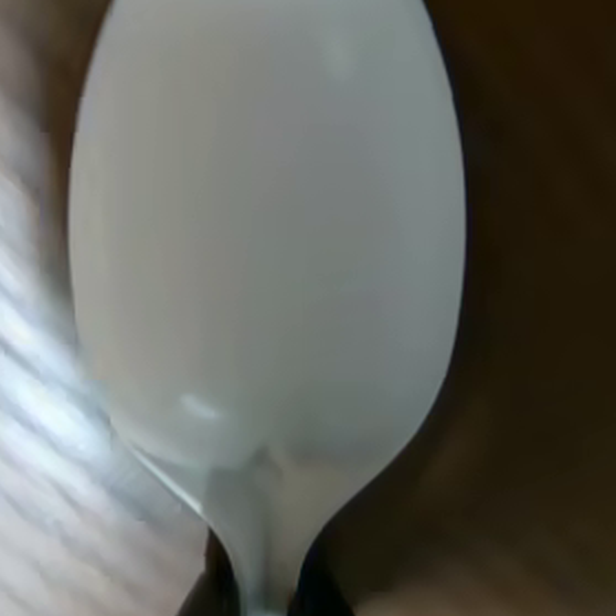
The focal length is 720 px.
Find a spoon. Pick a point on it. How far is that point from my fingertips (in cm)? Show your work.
Where the fingertips would meet: at (250, 607), depth ≈ 9.5 cm
Spoon: at (268, 164), depth ≈ 6.3 cm
Forward = object depth − fingertip depth = 6.3 − 9.5 = -3.2 cm
Right of the fingertips ≈ 0.2 cm
Down from the fingertips ≈ -5.0 cm
Straight-line distance = √(forward² + right² + down²) = √((-3.2)² + 0.2² + (-5.0)²) = 5.9 cm
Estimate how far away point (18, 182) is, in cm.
6.7
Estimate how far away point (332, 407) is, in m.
0.08
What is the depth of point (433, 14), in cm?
5.9
